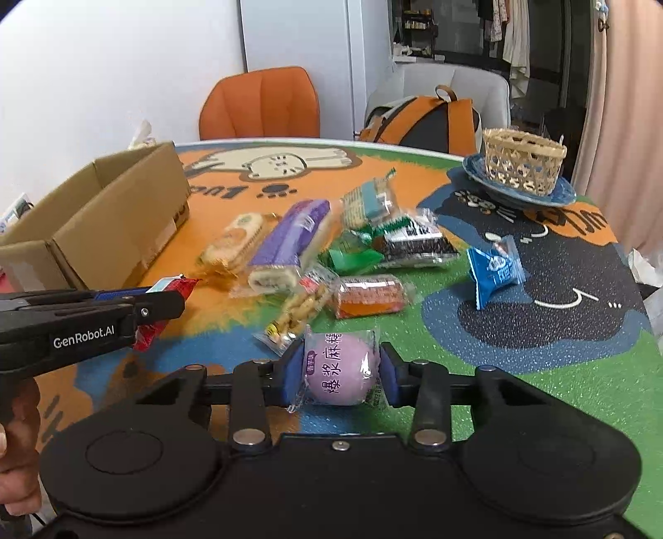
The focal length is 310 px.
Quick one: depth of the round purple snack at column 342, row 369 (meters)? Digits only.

0.125

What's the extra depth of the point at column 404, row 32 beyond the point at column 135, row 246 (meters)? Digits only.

2.031

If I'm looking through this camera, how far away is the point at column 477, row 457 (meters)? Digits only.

0.047

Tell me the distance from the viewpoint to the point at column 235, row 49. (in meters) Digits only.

1.010

